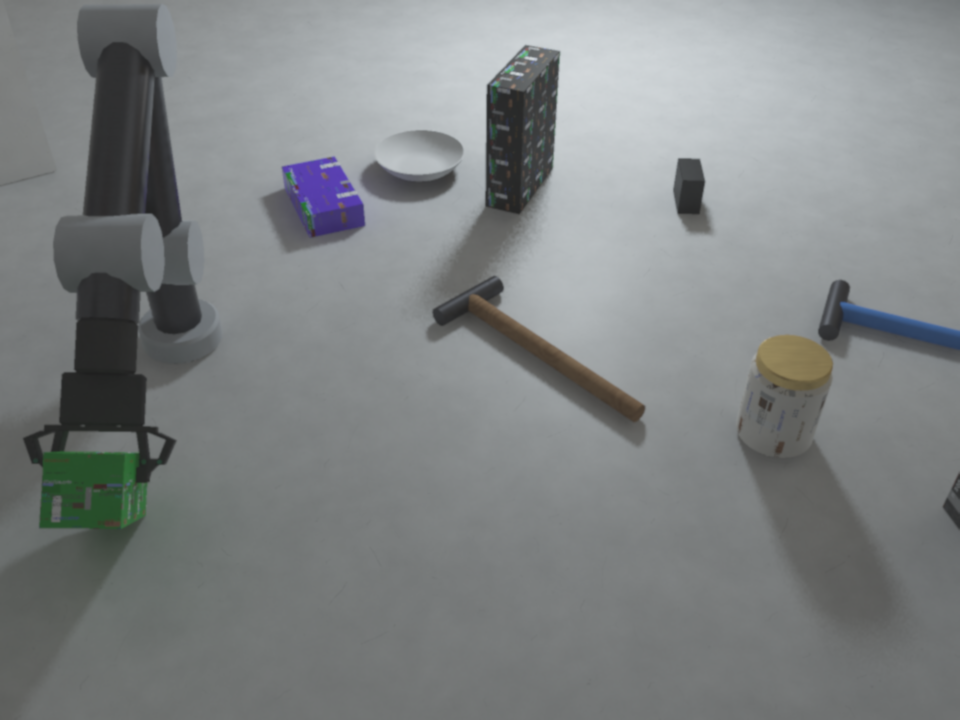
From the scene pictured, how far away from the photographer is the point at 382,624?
3.143ft

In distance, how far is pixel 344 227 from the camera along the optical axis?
1.483 meters

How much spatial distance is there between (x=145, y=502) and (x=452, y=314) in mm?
466

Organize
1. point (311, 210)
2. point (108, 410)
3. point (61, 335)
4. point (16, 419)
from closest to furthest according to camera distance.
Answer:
point (108, 410) < point (16, 419) < point (61, 335) < point (311, 210)

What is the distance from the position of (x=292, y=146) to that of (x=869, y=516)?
112.0 cm

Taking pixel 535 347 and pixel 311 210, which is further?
pixel 311 210

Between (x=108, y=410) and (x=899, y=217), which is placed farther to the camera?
(x=899, y=217)

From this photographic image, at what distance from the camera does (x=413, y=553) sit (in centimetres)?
102.4

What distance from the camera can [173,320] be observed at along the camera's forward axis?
1.228 meters

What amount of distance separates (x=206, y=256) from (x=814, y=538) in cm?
92.8

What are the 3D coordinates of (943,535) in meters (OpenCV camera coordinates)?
(0.502, 0.190, 1.046)

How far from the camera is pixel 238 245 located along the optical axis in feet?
4.776

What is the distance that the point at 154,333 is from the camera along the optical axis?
4.077ft

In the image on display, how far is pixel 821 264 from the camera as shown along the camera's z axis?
142.7 centimetres

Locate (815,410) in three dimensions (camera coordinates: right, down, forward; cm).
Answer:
(37.6, 5.7, 108.2)

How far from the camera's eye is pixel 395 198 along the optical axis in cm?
155.9

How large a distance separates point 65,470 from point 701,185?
101.6cm
